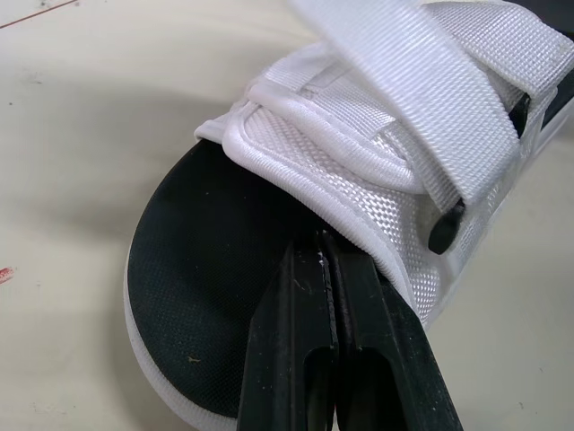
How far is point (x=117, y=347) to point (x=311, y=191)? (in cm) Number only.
6.5

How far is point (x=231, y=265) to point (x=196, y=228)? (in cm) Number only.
1.6

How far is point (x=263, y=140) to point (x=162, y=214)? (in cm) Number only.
4.1

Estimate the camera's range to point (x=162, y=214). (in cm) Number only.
10.6

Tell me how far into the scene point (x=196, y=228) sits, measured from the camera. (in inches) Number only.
4.0

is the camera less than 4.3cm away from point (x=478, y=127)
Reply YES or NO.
NO

